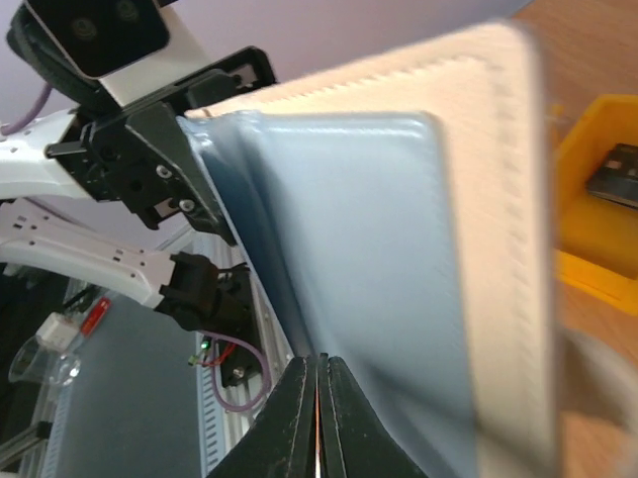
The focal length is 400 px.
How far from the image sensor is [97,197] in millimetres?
324

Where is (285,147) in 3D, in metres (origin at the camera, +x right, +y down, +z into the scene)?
(-0.008, -0.023, 0.100)

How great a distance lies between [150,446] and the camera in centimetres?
58.7

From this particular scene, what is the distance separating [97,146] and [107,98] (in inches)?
1.59

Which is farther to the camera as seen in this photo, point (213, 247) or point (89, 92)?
point (213, 247)

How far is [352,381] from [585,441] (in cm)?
35.3

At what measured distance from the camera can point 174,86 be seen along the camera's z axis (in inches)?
7.44

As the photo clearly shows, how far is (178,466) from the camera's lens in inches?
21.13

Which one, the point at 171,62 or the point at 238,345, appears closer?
the point at 171,62

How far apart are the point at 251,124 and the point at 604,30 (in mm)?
623

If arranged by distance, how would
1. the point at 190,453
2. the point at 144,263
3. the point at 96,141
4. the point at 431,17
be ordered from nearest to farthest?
the point at 96,141 → the point at 144,263 → the point at 190,453 → the point at 431,17

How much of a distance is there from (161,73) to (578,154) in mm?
389

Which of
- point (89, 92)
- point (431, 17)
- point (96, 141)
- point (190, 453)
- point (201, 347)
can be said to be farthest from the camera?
point (431, 17)

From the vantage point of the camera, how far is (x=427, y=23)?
68.4cm

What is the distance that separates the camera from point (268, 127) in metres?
0.101

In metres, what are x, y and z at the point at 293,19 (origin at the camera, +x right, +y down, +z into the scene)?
(-0.040, -0.350, 0.627)

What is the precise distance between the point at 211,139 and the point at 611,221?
42.8cm

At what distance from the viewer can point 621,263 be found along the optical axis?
373mm

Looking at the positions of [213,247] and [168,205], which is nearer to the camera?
[168,205]

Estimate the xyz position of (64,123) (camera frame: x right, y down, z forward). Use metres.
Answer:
(-0.205, -0.093, 0.313)

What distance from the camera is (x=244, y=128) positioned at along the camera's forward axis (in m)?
0.107

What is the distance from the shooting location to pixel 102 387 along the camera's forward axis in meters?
0.727

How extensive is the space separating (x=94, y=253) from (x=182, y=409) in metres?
0.278
